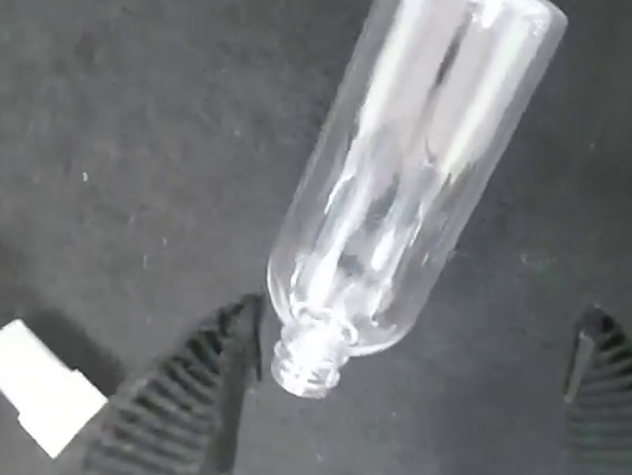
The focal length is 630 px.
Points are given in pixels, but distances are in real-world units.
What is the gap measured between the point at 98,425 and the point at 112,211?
109 millimetres

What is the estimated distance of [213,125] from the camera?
180 millimetres

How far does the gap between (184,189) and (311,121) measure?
44 millimetres

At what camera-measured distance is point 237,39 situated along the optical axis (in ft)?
0.564

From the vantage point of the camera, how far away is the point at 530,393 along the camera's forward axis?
0.183 metres

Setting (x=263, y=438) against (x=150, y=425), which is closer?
(x=150, y=425)

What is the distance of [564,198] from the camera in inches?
6.66

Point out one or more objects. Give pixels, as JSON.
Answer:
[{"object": "capless clear bottle", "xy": [414, 205]}]

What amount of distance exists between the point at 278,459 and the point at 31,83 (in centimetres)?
13.8

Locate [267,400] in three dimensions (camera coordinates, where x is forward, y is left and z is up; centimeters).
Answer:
(20.0, 1.5, -5.2)

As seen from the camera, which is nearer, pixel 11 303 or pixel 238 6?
pixel 238 6

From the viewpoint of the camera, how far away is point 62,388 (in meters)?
0.201

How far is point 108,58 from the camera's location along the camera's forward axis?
17.9 cm

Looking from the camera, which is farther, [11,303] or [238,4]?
[11,303]

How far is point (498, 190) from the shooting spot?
0.562ft

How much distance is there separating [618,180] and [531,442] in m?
0.081

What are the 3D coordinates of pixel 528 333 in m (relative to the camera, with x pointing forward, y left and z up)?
(0.179, -0.061, -0.027)

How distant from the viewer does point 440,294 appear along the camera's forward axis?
0.181 m
